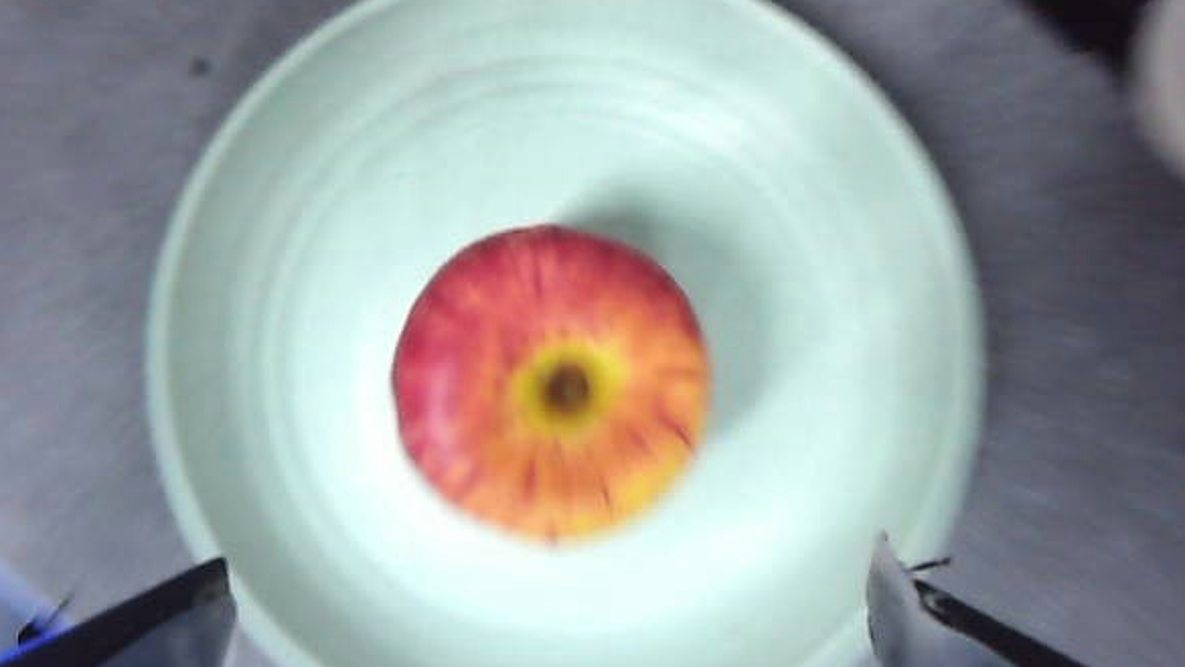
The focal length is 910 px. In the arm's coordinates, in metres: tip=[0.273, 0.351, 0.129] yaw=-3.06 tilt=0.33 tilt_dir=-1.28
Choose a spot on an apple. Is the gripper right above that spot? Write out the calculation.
Apple: pixel (551, 372)
Spot straight below the gripper: (575, 526)
Gap right in the image ~ -0.005 m
Gap up in the image ~ 0.032 m
Image right, in the arm's axes = (cos(yaw), sin(yaw)) = (cos(-3.06), sin(-3.06)) = (-0.997, -0.082)
Image up, in the arm's axes = (-sin(yaw), cos(yaw)) = (0.082, -0.997)
Move = gap right * image right + gap up * image up = -0.005 * (-0.997, -0.082) + 0.032 * (0.082, -0.997) = (0.008, -0.031) m
New position = tip + move = (0.273, 0.351) + (0.008, -0.031) = (0.281, 0.320) m
Length of the move = sqrt(0.008**2 + (-0.031)**2) = 0.032 m
Lined up (within 0.02 m)? 0.032 >= 0.02, so no
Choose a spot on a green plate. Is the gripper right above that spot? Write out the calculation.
Green plate: pixel (633, 98)
Spot straight below the gripper: (575, 526)
Gap right in the image ~ 0.010 m
Gap up in the image ~ 0.099 m
Image right, in the arm's axes = (cos(yaw), sin(yaw)) = (cos(-3.06), sin(-3.06)) = (-0.997, -0.082)
Image up, in the arm's axes = (-sin(yaw), cos(yaw)) = (0.082, -0.997)
Move = gap right * image right + gap up * image up = 0.010 * (-0.997, -0.082) + 0.099 * (0.082, -0.997) = (-0.002, -0.100) m
New position = tip + move = (0.273, 0.351) + (-0.002, -0.100) = (0.271, 0.251) m
Length of the move = sqrt((-0.002)**2 + (-0.100)**2) = 0.100 m
Lined up (within 0.02 m)? 0.100 >= 0.02, so no
